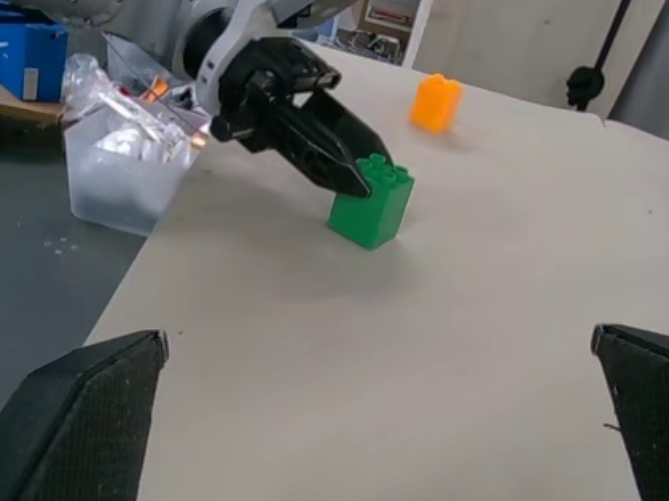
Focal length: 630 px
Which is the closer of the two, the spot at (314, 148) or the spot at (250, 202)?
Answer: the spot at (314, 148)
How much distance lies between the spot at (69, 8) and the spot at (250, 202), point to point?
Answer: 14.3 cm
5 cm: is the spot at (88, 427) farther than that from the camera? Write 1 for yes and 0 for no.
Answer: 1
What's the depth of the spot at (144, 295) in this frame?
Answer: 28.6 cm
Camera-to-spot at (69, 8) range?
Answer: 35.7 cm
How far back from the lens is the spot at (171, 317)?
Answer: 27.8 cm
What's the depth to the spot at (214, 2)?
Answer: 36.9 cm
How far off is the spot at (314, 148) from the spot at (144, 295)?
Answer: 11.4 cm
